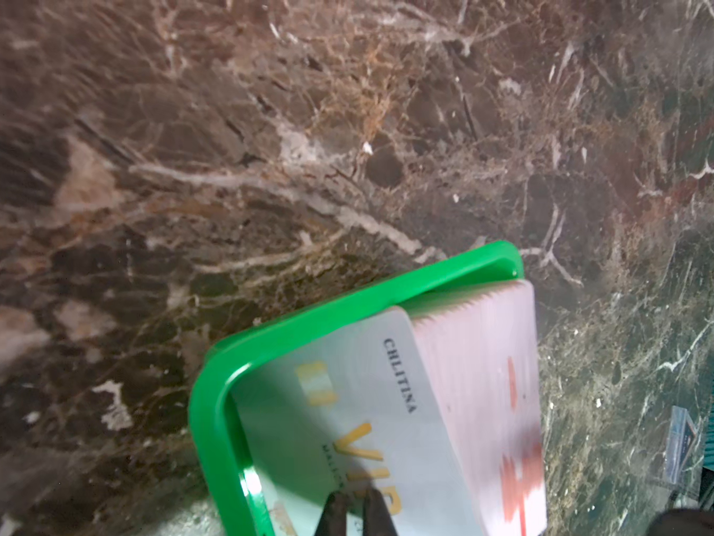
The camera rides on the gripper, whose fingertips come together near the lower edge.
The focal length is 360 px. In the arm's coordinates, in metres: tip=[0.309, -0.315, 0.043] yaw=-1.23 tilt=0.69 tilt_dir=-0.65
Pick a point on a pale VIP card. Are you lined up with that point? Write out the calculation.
Pale VIP card: pixel (364, 428)
Going straight down, the gripper lands at: (297, 463)
Gap right in the image ≈ 0.001 m
Gap up in the image ≈ 0.024 m
Image right, in the arm's axes = (cos(yaw), sin(yaw)) = (cos(-1.23), sin(-1.23)) = (0.334, -0.942)
Image up, in the arm's axes = (-sin(yaw), cos(yaw)) = (0.942, 0.334)
Move = gap right * image right + gap up * image up = 0.001 * (0.334, -0.942) + 0.024 * (0.942, 0.334) = (0.023, 0.007) m
Target = tip + move = (0.309, -0.315) + (0.023, 0.007) = (0.332, -0.308) m
Distance to move = sqrt(0.023^2 + 0.007^2) = 0.024 m
Lined up (within 0.02 m)? 0.024 >= 0.02, so no
